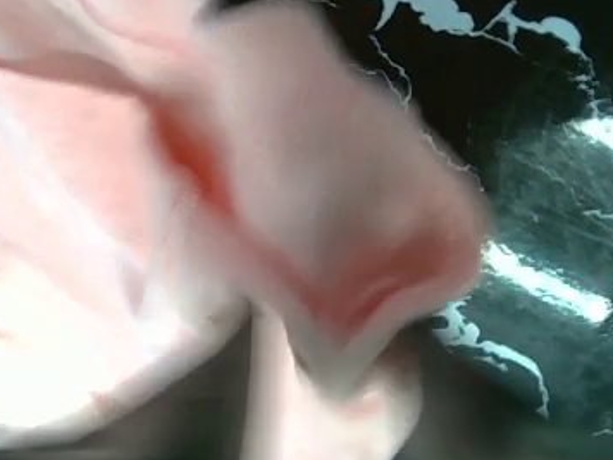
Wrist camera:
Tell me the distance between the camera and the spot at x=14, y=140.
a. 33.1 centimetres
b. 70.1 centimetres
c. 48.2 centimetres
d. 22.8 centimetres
d
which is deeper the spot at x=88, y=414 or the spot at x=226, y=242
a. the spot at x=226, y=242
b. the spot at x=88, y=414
b
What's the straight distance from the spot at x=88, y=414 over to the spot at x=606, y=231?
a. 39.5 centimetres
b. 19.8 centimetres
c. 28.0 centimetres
c
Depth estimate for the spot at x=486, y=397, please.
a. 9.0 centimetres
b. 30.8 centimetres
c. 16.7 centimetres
a
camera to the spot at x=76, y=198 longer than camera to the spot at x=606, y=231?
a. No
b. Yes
b
